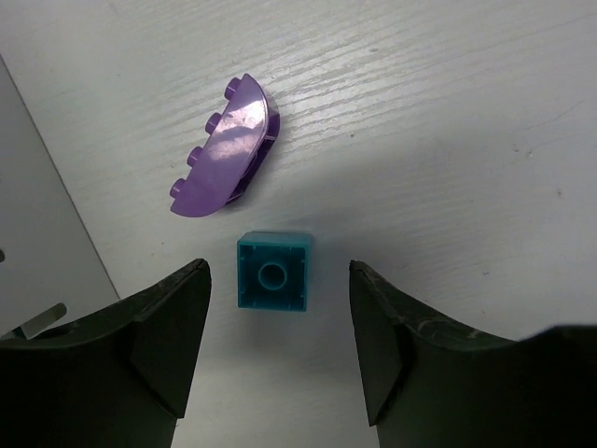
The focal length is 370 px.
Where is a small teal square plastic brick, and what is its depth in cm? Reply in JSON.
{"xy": [272, 259], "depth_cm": 16.4}
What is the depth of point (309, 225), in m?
0.180
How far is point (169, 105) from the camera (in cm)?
17.5
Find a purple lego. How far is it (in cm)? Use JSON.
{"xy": [243, 133], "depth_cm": 14.3}
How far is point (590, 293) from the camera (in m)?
0.173
